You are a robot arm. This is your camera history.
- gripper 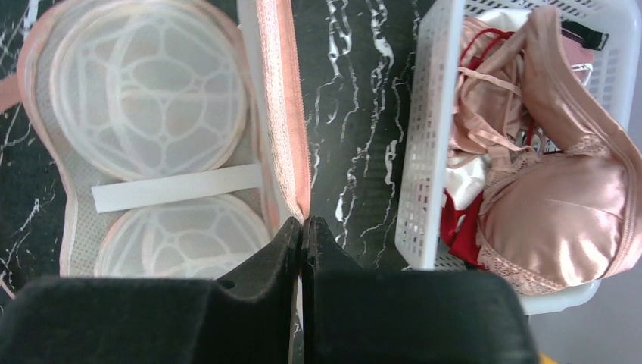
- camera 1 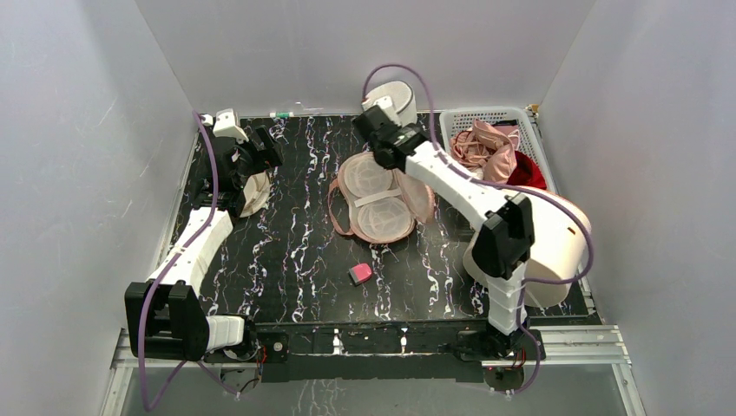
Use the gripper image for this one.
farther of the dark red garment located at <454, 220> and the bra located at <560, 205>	the dark red garment
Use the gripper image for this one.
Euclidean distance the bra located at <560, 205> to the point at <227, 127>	301 mm
